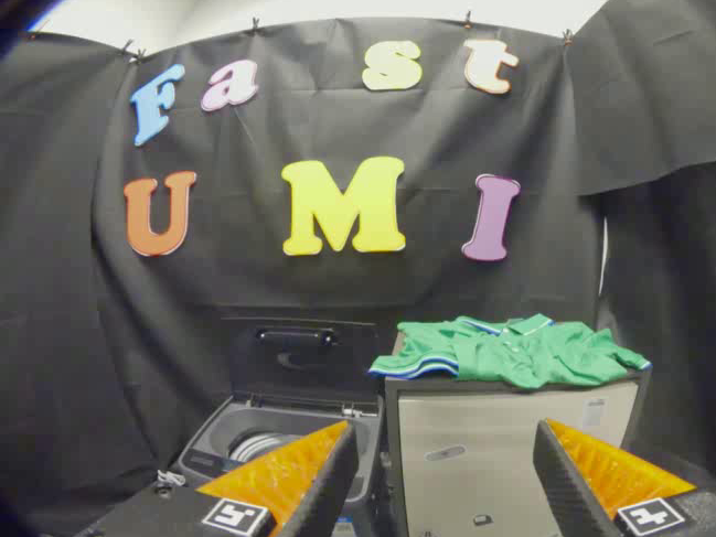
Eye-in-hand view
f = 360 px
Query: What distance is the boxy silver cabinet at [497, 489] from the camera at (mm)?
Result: Approximately 417 millimetres
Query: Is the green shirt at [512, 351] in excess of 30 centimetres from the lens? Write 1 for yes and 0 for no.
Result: 1
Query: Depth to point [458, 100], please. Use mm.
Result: Approximately 946 millimetres
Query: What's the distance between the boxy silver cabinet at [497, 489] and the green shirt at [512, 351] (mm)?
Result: Approximately 264 millimetres
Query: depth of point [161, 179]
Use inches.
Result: Approximately 43.1 inches
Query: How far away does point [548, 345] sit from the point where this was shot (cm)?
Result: Approximately 45.3 centimetres
